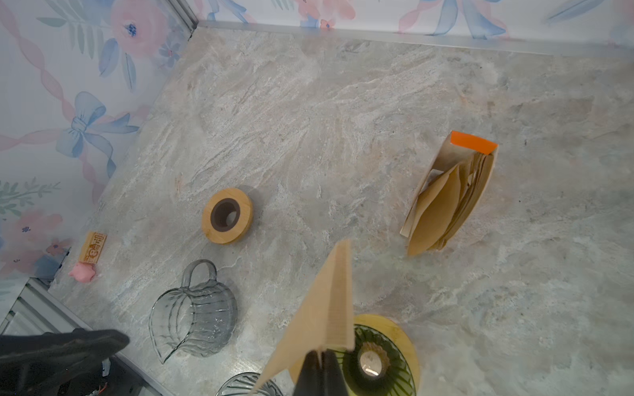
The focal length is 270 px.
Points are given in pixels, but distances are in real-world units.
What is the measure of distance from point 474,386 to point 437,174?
25.8cm

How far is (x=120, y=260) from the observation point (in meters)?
0.554

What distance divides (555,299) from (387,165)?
0.935 feet

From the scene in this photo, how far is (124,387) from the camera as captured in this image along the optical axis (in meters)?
0.442

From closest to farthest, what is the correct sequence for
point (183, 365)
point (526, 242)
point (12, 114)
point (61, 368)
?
point (61, 368) → point (526, 242) → point (183, 365) → point (12, 114)

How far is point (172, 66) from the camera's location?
0.803 metres

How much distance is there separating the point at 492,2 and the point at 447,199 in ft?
1.179

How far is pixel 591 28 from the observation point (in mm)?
430

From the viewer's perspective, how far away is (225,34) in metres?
0.717

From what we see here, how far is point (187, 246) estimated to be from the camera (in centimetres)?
51.9

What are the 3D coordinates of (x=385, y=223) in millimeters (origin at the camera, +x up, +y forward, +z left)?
(-40, 427, -109)

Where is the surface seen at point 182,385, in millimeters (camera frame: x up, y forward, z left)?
(-289, 425, 219)

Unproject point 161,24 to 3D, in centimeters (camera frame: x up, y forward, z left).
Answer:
(43.5, 75.0, 41.9)

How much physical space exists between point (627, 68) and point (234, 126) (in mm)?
673

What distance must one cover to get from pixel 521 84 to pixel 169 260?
690 mm

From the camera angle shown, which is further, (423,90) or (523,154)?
(423,90)

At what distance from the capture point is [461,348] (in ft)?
1.114

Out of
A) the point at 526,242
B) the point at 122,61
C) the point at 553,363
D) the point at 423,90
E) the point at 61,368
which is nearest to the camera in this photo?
the point at 61,368

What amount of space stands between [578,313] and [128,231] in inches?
30.52

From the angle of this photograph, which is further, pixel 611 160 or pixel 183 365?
pixel 183 365

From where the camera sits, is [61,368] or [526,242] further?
[526,242]

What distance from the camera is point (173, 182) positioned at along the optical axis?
0.588 metres

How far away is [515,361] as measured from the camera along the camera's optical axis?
1.047 ft
